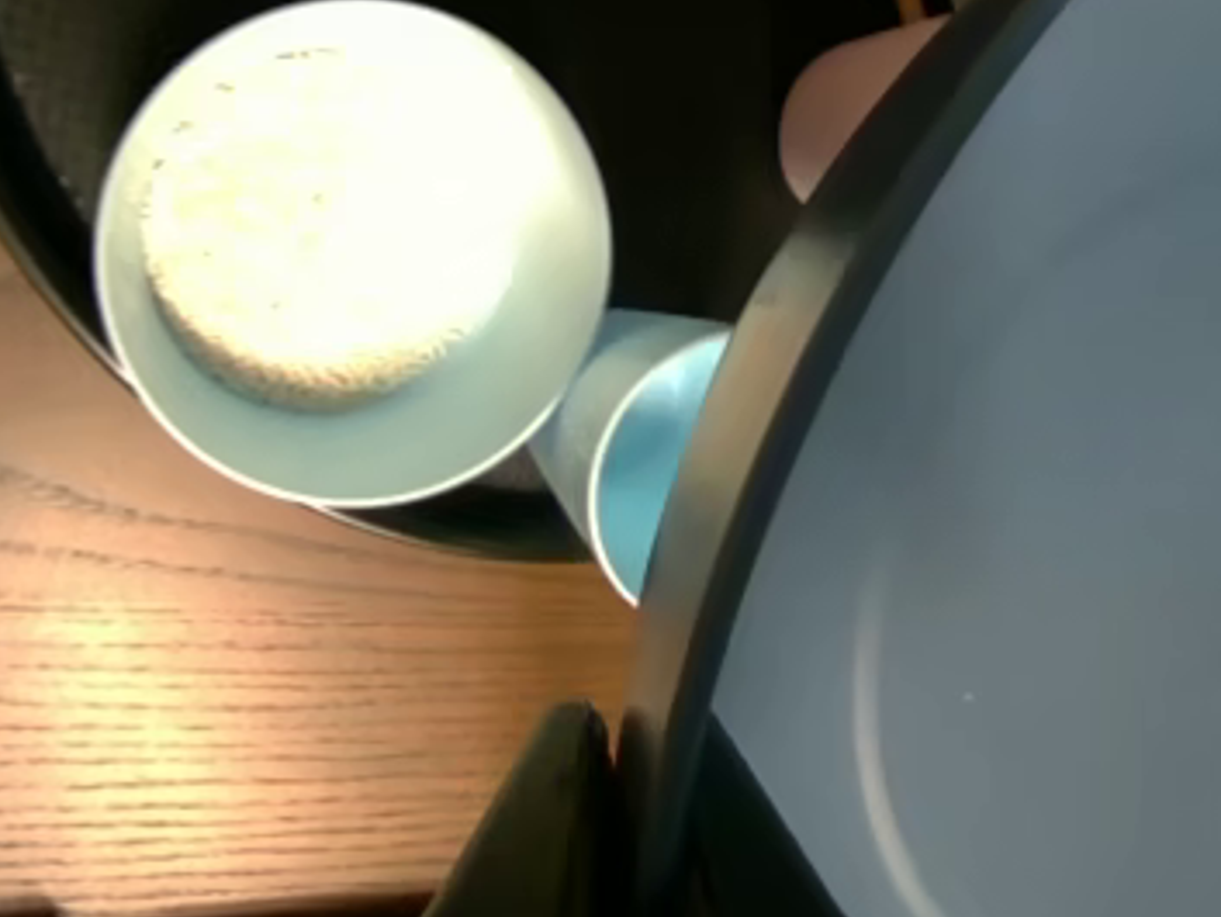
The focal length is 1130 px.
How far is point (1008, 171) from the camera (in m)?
0.10
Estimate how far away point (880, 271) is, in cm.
7.5
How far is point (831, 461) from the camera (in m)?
0.11
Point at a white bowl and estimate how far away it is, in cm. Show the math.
Location: (382, 455)
Endpoints: (98, 254), (610, 254)
Span in pixels = 610 − 98 = 512 px
Real span ≈ 11.9 cm
Depth = focal length × real span ÷ span in pixels = 1130 × 11.9 ÷ 512 = 26.3 cm
